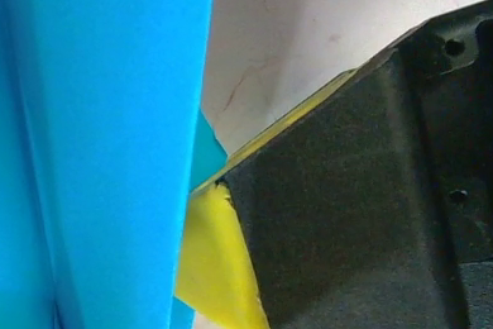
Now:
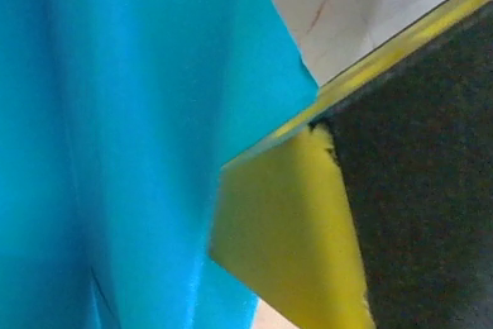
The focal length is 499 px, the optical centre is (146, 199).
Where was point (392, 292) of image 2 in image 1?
[272, 293]
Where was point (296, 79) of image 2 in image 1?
[216, 147]
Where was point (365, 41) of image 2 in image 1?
[269, 117]
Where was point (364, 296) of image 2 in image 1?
[257, 296]
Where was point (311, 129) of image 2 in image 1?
[216, 185]
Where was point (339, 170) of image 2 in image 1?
[234, 211]
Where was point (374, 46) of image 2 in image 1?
[276, 120]
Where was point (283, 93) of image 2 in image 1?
[207, 158]
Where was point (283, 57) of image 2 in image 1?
[206, 132]
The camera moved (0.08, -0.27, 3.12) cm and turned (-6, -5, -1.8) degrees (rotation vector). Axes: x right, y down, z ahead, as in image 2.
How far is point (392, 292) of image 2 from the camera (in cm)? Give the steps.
In image 1: (272, 293)
Lens distortion: small
Without the rotation = (272, 293) rotated by (6, 5, 1.8) degrees = (315, 246)
Disparity in x = 315 − 392 = -77 px
Pixels from centre = 315 − 146 = 169 px
Depth = (focal length × move right − pixels from centre × move ahead) ÷ disparity = (499 × 0.08 − 169 × 3.12) ÷ (-77) = (39.92 − 527.28) ÷ (-77) = -487.36 ÷ (-77) = 6.3 cm
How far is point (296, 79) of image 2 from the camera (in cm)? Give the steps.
In image 1: (216, 147)
Lens distortion: small
Without the rotation = (216, 147) rotated by (6, 5, 1.8) degrees = (265, 95)
Disparity in x = 265 − 296 = -31 px
Pixels from centre = 265 − 146 = 119 px
Depth = (focal length × move right − pixels from centre × move ahead) ÷ disparity = (499 × 0.08 − 119 × 3.12) ÷ (-31) = (39.92 − 371.28) ÷ (-31) = -331.36 ÷ (-31) = 10.7 cm
